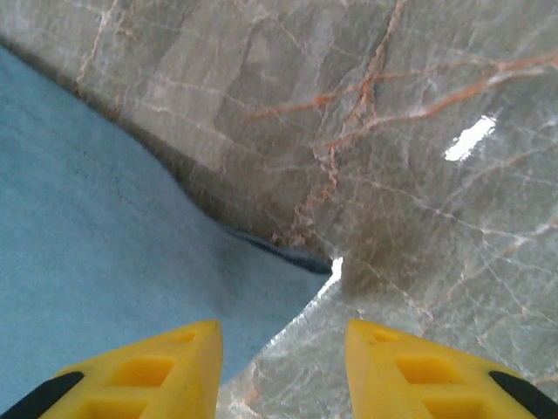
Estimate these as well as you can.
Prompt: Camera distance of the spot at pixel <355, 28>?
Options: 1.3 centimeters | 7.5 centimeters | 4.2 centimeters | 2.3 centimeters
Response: 7.5 centimeters

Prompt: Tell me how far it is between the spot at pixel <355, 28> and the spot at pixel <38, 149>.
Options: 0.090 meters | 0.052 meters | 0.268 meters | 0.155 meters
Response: 0.090 meters

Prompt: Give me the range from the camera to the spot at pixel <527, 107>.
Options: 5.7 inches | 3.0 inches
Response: 3.0 inches

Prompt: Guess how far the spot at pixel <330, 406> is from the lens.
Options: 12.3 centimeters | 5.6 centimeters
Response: 12.3 centimeters

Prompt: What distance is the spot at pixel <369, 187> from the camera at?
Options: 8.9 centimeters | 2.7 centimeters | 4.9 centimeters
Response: 8.9 centimeters

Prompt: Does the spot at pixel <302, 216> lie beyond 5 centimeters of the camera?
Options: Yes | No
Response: Yes

